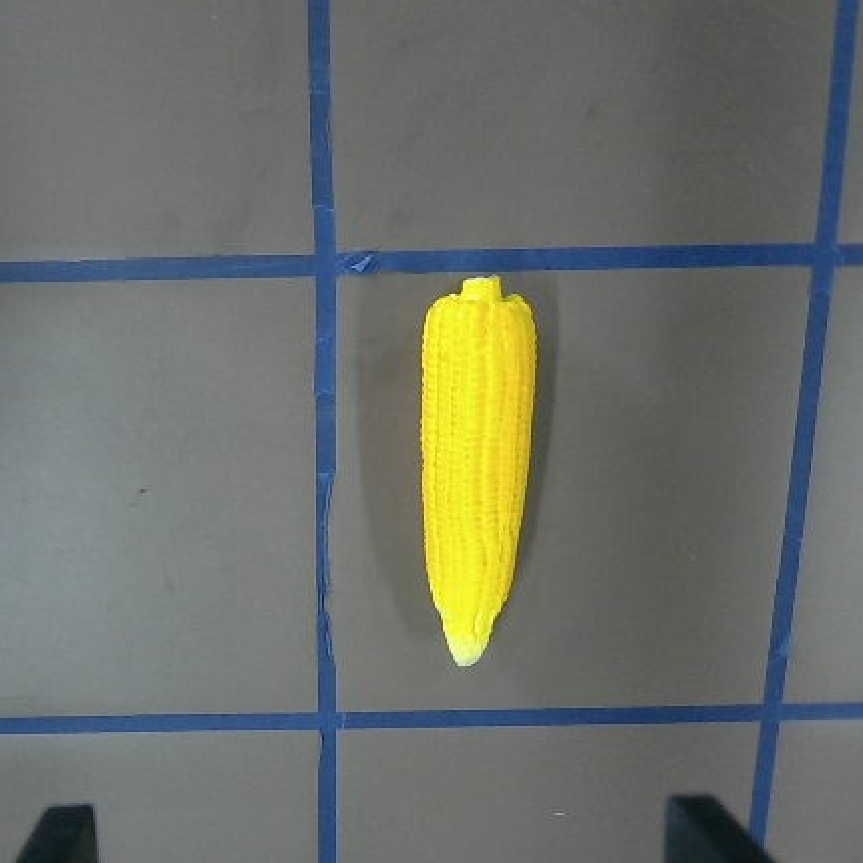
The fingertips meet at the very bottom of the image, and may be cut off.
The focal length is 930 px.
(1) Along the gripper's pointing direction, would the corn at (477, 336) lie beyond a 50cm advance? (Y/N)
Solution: N
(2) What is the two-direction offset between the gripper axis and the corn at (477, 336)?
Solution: right: 6.0cm / up: 9.6cm
